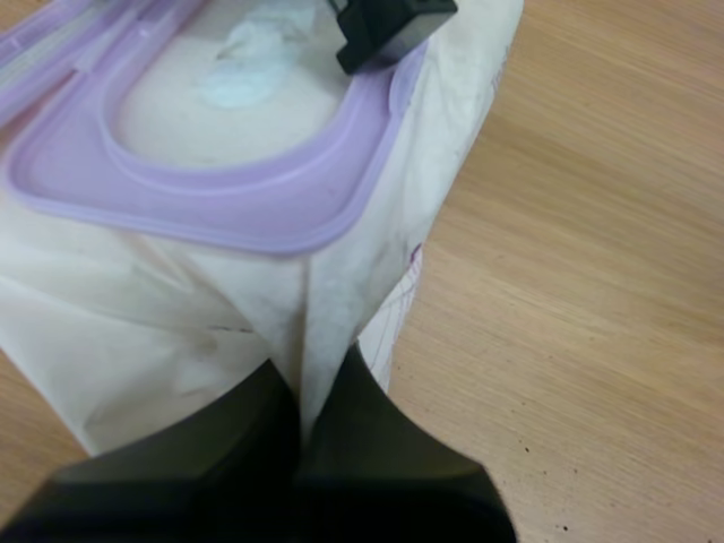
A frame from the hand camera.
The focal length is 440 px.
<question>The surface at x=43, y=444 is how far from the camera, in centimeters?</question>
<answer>12 cm.</answer>
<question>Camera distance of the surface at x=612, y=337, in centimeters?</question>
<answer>17 cm.</answer>
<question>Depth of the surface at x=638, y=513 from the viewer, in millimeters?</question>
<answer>145 mm.</answer>
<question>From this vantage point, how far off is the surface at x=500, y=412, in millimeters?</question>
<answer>150 mm.</answer>
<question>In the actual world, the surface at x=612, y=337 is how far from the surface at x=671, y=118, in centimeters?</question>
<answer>15 cm.</answer>
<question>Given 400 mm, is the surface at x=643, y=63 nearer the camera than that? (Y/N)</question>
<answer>Y.</answer>
